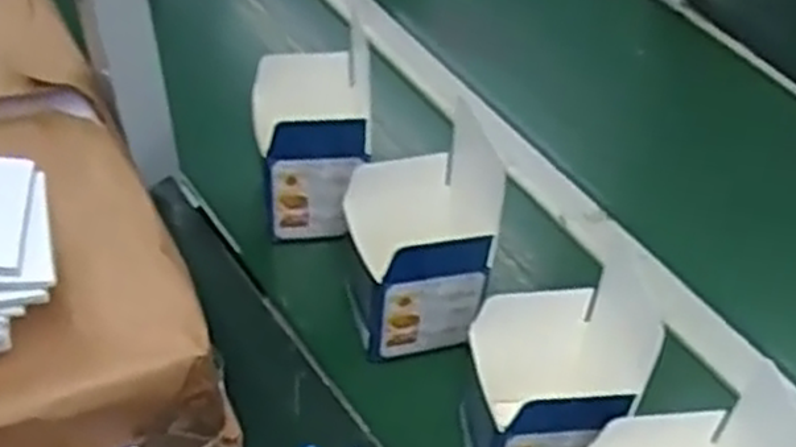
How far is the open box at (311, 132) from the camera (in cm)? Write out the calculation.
Endpoints: (309, 52), (315, 240)
True size ≈ 15.0 cm
Apparent size = √((315 - 309)² + (240 - 52)²) = 188 px
Focal length ≈ 970 px
Distance from the camera = focal length × true size / apparent size = 970 × 15.0 / 188 = 77.4 cm
